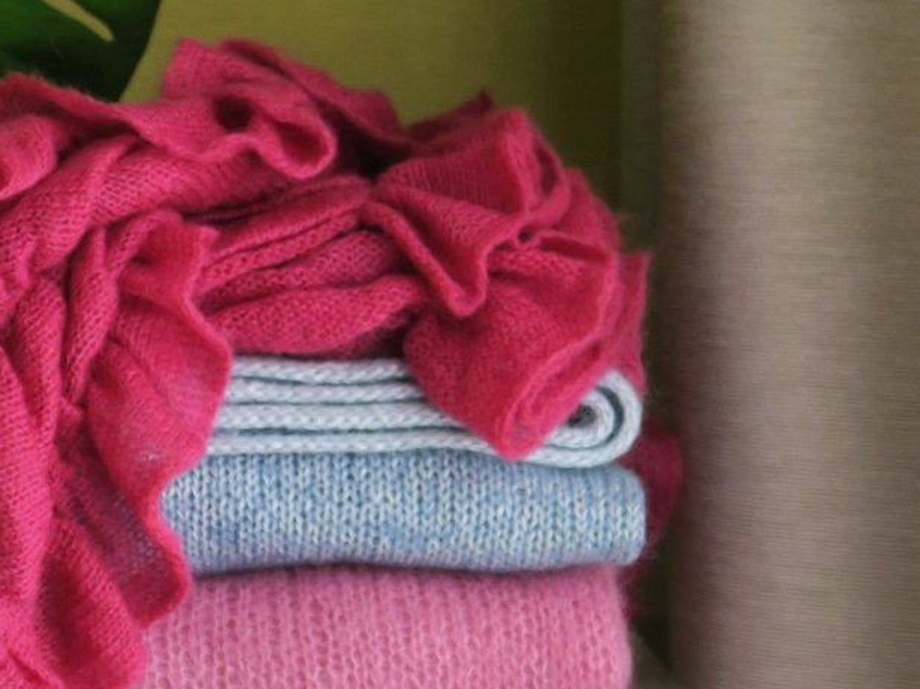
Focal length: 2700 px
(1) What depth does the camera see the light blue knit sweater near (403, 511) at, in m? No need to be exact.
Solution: 1.11 meters
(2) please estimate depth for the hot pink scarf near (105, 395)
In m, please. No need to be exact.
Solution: 1.09 meters
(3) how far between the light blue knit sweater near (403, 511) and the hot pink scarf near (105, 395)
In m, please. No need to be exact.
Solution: 0.13 meters
